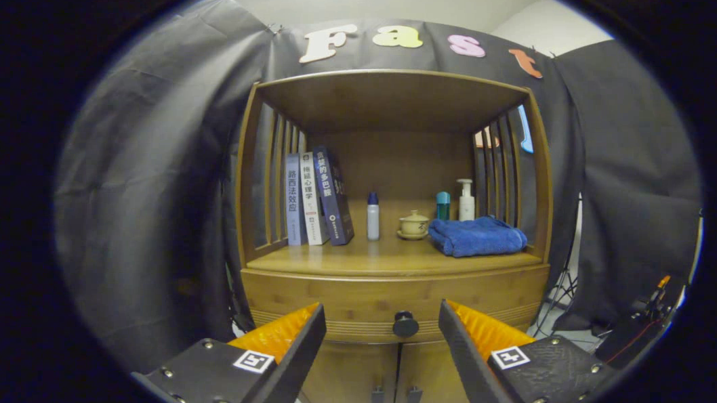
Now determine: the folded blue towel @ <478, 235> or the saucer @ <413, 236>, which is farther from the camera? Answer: the saucer
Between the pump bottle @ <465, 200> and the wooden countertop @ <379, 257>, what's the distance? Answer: approx. 32.6 cm
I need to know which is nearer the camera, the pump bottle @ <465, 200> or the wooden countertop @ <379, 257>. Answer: the wooden countertop
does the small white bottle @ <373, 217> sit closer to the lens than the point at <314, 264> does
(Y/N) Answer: N
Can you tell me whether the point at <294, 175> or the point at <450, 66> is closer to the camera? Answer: the point at <294, 175>
